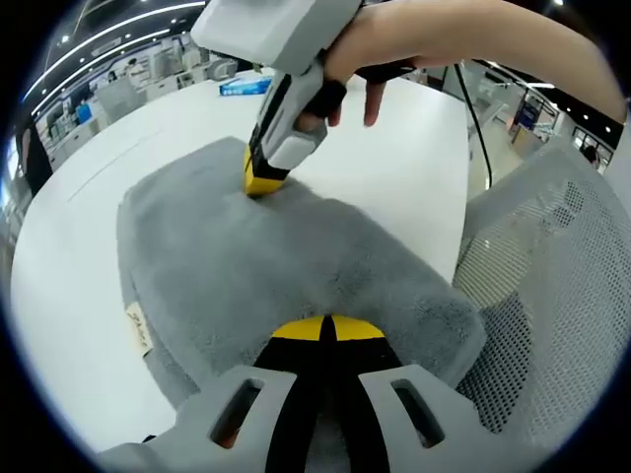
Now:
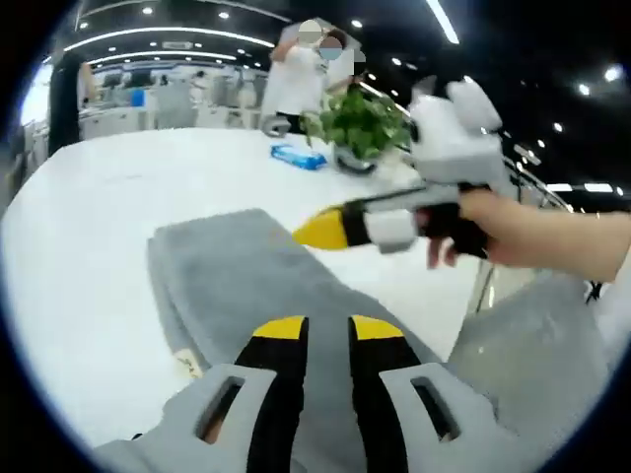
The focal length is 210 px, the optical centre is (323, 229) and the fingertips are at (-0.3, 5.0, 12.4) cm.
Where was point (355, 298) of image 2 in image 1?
[330, 205]
